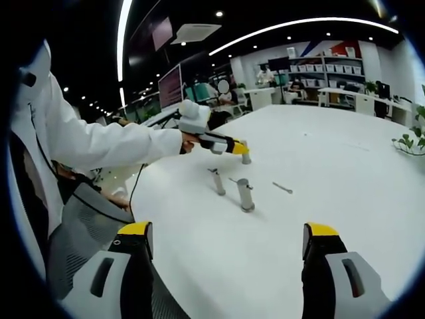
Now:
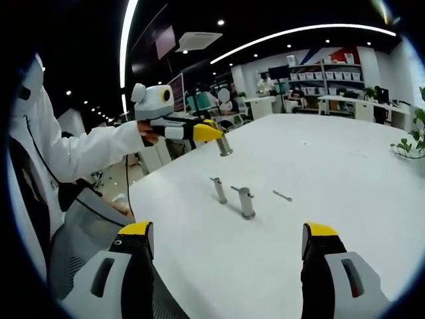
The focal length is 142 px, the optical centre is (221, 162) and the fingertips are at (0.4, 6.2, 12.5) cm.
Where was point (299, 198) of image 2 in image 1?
[299, 190]
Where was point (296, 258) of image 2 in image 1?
[297, 256]
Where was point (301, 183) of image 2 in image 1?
[302, 175]
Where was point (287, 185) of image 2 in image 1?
[287, 176]
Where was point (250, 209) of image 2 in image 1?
[249, 201]
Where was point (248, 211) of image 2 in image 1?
[247, 204]
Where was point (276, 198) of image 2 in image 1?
[276, 190]
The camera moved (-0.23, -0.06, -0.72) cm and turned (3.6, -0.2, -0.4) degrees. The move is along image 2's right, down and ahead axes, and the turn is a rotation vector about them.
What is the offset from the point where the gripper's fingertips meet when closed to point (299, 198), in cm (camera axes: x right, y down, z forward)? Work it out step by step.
Same point in image 1: (299, 190)
Lens distortion: too large to triangulate
Depth by eye: about 25.5 cm
Right of the camera: about 16.1 cm
Down from the camera: about 7.4 cm
From the fingertips = (right, down, depth) - fingertips = (16.1, 7.4, 25.5) - (0.4, 6.2, 12.5) = (15.7, 1.2, 13.0) cm
Between the fingers? no
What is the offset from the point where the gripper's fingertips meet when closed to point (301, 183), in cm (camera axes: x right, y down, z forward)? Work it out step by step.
Same point in image 1: (302, 175)
Lens distortion: too large to triangulate
Depth by eye: about 29.2 cm
Right of the camera: about 18.9 cm
Down from the camera: about 4.9 cm
From the fingertips = (right, down, depth) - fingertips = (18.9, 4.9, 29.2) - (0.4, 6.2, 12.5) = (18.5, -1.3, 16.7) cm
Between the fingers? no
